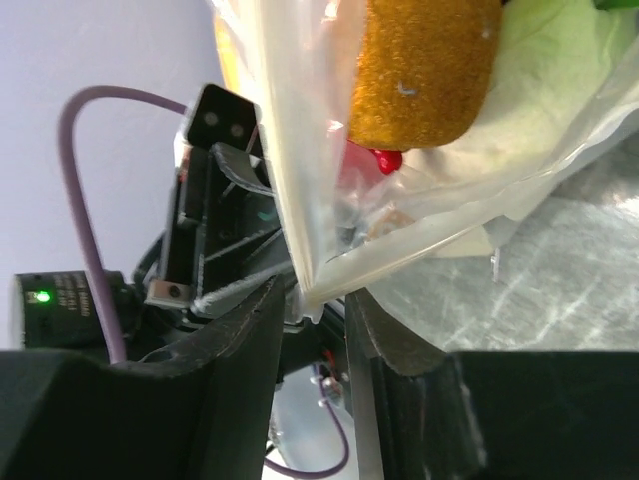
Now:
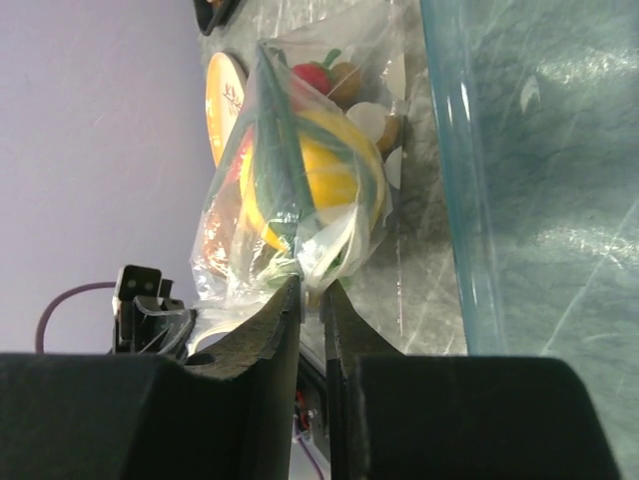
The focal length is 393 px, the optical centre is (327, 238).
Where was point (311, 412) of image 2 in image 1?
[345, 375]
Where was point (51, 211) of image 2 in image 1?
[36, 141]
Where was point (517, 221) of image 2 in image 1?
out of view
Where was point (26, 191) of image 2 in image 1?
[3, 115]
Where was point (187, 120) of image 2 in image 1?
[192, 34]
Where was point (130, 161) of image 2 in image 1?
[126, 83]
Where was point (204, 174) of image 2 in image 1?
hidden
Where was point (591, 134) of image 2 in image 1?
out of view
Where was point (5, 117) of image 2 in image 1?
out of view
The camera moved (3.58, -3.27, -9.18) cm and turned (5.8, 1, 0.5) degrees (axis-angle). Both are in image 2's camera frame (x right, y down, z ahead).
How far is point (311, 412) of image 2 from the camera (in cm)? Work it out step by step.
Same point in image 1: (345, 375)
Lens distortion: small
Without the rotation = (345, 375) rotated by (-5.8, -1, -0.5) degrees = (340, 421)
Disparity in x = 340 - 311 = 29 px
Pixels from centre = 340 - 327 = 13 px
Depth = (focal length * move right - pixels from centre * move ahead) / disparity = (393 * 3.58 - 13 * (-9.18)) / 29 = (1406.94 - (-119.34)) / 29 = 1526.28 / 29 = 52.6 cm
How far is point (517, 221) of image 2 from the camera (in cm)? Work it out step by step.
Same point in image 1: out of view, so can't triangulate
Estimated depth ≈ 21.0 cm
